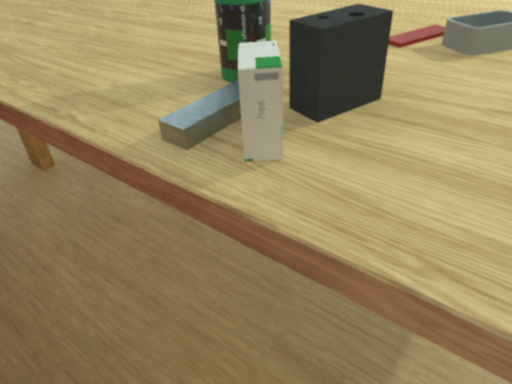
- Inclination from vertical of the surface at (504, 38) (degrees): 0
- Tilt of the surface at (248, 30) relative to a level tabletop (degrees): 90
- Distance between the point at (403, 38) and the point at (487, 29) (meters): 0.093
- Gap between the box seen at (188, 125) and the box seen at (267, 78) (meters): 0.012
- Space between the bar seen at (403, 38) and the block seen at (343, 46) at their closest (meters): 0.139
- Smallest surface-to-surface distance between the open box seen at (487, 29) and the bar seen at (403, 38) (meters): 0.020
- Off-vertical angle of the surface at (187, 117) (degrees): 90
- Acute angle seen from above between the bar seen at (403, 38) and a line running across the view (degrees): 31
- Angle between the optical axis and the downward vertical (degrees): 53
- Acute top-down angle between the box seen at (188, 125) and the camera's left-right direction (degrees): 52
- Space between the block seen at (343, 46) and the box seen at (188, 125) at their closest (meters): 0.024
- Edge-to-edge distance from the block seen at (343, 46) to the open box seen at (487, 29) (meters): 0.162
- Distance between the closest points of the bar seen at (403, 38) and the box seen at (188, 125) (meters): 0.217
